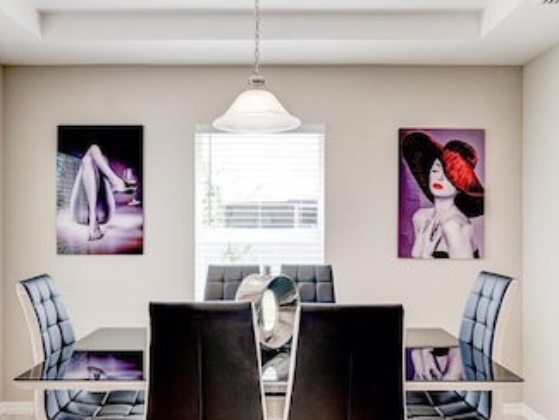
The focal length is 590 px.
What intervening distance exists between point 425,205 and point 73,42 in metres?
2.57

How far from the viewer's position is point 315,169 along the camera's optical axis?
4196 millimetres

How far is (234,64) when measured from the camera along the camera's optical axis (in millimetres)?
4130

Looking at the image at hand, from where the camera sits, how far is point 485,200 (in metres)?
4.19

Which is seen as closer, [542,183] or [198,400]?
[198,400]

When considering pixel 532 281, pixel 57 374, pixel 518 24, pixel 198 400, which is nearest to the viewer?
pixel 198 400

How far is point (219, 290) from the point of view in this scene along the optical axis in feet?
10.9

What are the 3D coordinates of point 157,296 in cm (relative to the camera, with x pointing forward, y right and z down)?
(414, -87, 62)

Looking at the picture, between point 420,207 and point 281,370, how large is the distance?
7.27ft

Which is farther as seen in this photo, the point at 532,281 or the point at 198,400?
the point at 532,281

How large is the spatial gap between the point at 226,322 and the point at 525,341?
3.04 metres

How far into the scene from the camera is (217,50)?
149 inches

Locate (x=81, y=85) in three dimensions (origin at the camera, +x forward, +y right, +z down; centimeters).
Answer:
(414, -141, -88)

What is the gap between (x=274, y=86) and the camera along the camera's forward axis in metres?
4.16

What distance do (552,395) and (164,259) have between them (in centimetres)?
270

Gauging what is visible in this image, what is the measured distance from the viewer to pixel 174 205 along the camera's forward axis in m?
4.13

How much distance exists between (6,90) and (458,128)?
3.22m

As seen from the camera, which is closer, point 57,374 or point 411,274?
point 57,374

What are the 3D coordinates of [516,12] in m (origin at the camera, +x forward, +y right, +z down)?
(3.16, 1.25, -1.04)

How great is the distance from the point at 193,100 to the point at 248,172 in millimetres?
643

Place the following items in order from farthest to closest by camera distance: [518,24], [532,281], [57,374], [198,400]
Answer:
1. [532,281]
2. [518,24]
3. [57,374]
4. [198,400]

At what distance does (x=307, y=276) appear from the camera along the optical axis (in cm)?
336

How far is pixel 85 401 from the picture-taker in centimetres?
264
